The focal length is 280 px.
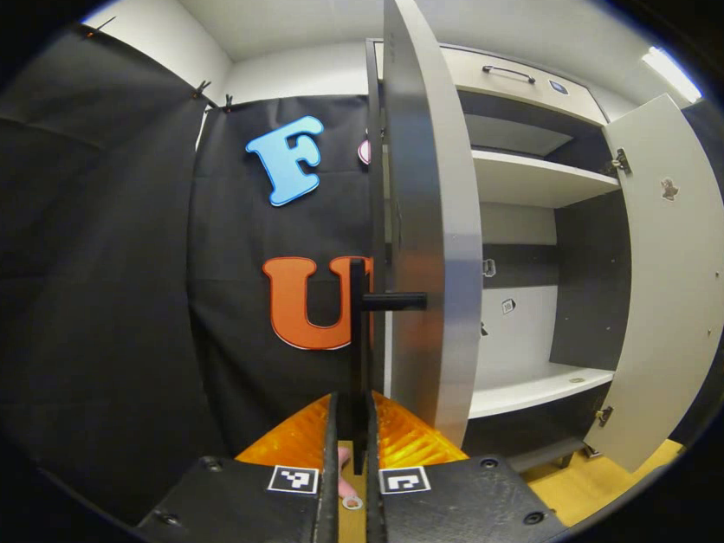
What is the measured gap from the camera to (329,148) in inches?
32.33

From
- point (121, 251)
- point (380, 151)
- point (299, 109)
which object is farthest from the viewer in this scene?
point (299, 109)

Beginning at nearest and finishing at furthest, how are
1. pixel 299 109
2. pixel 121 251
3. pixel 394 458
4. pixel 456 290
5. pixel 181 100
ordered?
pixel 394 458
pixel 456 290
pixel 121 251
pixel 181 100
pixel 299 109

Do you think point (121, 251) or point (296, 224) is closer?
point (121, 251)

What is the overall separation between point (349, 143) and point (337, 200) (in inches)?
9.37

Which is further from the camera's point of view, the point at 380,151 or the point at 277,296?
the point at 277,296

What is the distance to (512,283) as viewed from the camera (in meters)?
0.621

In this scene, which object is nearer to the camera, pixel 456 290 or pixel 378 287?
pixel 456 290

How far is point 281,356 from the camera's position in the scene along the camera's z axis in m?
0.765

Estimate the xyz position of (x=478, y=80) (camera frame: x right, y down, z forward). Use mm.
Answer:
(199, -368, 334)

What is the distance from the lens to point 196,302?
73.5cm

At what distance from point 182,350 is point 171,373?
86 millimetres

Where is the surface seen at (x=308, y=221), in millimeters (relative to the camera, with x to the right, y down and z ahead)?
(-158, -170, 804)

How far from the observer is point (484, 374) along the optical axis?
606mm

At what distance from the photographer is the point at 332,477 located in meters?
0.065

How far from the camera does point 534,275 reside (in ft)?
2.029

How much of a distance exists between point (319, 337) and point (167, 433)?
0.579 meters

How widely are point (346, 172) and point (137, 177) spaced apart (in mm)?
625

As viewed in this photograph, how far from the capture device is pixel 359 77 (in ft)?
2.854

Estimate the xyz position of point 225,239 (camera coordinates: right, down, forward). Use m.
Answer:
(-0.414, -0.112, 0.766)

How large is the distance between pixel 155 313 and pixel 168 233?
0.246 meters

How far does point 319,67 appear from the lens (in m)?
0.871

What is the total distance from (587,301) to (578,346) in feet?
0.425
